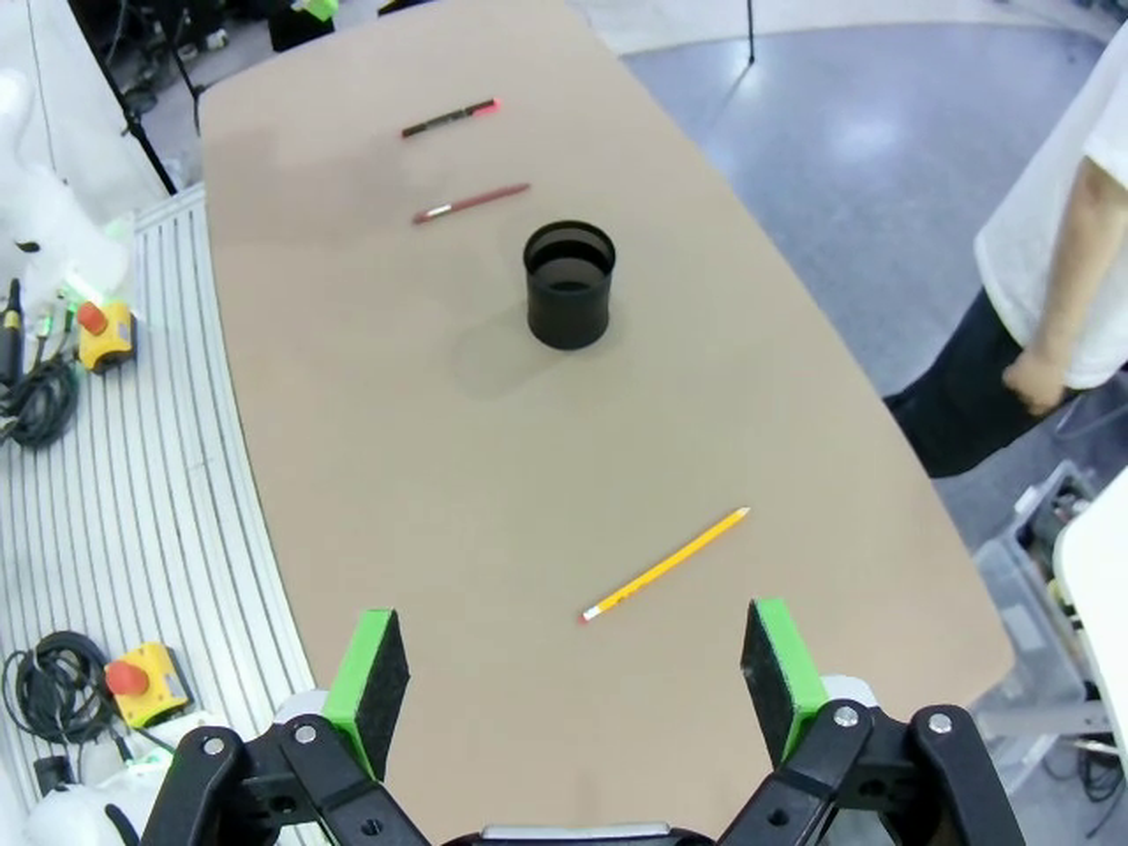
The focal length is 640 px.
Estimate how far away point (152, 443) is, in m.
0.730
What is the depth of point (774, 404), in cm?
60.3
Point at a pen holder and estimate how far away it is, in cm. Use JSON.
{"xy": [570, 254], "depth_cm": 60.0}
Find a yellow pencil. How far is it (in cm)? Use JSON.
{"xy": [737, 515], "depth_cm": 55.6}
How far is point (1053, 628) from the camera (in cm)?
124.4
